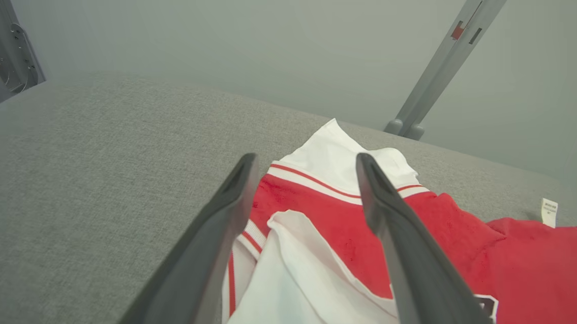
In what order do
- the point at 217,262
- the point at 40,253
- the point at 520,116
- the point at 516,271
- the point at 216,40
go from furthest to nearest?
the point at 520,116 → the point at 216,40 → the point at 516,271 → the point at 40,253 → the point at 217,262

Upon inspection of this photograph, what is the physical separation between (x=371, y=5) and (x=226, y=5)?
11.80 inches

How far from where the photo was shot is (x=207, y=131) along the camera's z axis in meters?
0.269

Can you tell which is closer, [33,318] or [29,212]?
[33,318]

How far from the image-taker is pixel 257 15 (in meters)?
0.508

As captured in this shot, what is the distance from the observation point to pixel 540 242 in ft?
0.809

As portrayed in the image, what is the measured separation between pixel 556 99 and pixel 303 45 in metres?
0.660

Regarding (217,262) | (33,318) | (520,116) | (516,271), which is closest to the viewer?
(217,262)

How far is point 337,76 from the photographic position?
23.10 inches

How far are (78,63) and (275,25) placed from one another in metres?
0.524

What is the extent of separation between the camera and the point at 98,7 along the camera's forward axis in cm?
52.3

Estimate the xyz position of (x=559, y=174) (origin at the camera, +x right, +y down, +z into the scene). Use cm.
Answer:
(87.9, 4.5, 73.3)

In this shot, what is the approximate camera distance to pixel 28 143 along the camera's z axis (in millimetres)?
217

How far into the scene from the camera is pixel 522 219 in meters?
0.280

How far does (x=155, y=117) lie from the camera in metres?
0.273

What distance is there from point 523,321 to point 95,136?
40.2 cm

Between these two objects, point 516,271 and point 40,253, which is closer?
point 40,253

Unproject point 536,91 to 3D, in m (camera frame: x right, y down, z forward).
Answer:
(0.616, -0.175, 0.559)

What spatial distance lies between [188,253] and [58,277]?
0.150 meters

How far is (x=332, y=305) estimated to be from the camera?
6.39 inches

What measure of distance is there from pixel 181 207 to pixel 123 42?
58.0 cm

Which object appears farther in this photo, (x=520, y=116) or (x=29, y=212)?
(x=520, y=116)

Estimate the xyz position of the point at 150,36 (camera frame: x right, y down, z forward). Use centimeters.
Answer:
(-31.9, -29.1, 55.9)
